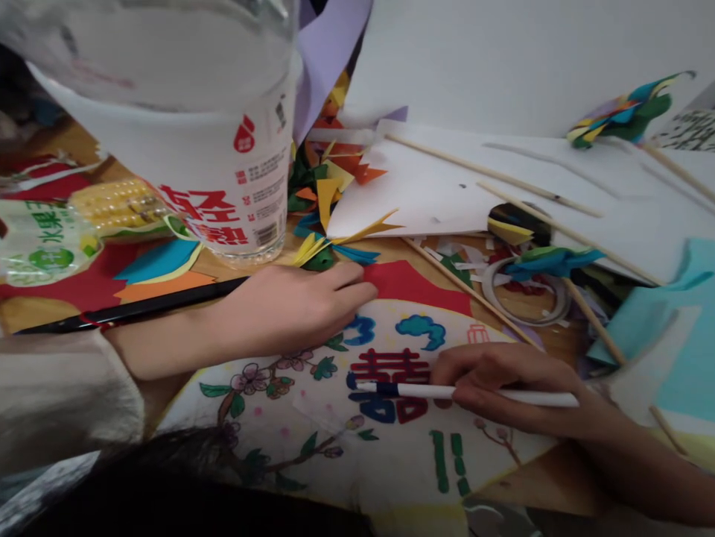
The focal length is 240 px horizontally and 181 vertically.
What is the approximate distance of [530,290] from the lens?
26.6cm

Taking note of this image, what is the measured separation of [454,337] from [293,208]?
19.8 centimetres

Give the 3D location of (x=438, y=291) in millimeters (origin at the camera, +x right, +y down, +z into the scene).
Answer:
(73, 28, 234)

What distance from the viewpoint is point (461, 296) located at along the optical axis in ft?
0.785

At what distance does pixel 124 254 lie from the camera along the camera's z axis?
6.38 inches

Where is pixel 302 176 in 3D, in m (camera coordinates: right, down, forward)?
(-0.044, -0.098, 0.187)

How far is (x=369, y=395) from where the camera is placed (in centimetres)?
17.5

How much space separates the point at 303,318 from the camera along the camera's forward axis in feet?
0.444

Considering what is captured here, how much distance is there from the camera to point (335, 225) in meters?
0.208

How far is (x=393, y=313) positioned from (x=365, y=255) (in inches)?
2.73

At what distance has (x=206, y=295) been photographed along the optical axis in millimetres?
160

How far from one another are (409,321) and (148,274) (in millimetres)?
219

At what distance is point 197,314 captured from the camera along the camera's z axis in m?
0.132

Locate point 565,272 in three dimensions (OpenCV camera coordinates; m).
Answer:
(0.172, 0.006, 0.234)

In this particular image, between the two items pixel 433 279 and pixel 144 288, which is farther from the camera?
pixel 433 279

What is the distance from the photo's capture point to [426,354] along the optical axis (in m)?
0.200

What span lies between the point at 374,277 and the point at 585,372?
8.75 inches

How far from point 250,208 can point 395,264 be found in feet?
0.529

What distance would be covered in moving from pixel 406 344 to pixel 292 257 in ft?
0.439

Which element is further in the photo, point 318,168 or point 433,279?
point 433,279
